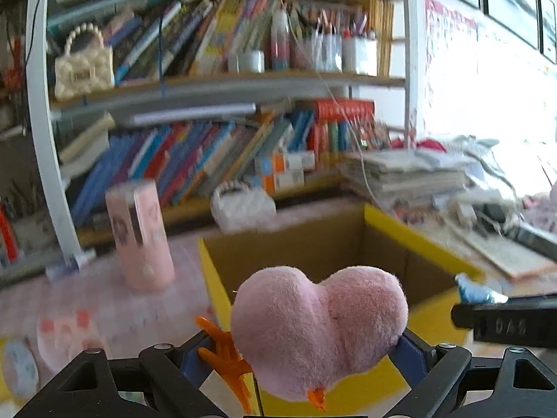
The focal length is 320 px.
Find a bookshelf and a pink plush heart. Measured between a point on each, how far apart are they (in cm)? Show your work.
Bookshelf: at (203, 136), depth ≈ 68.5 cm
Pink plush heart: at (319, 334), depth ≈ 10.7 cm
Gap in the image plane ≈ 38.6 cm
Depth gap = 68.5 - 10.7 = 57.8 cm
Total distance = √(gap in the image plane² + depth gap²) = √(38.6² + 57.8²) = 69.5 cm
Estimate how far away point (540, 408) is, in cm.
5.4
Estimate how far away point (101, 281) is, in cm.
49.5
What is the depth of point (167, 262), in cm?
48.0
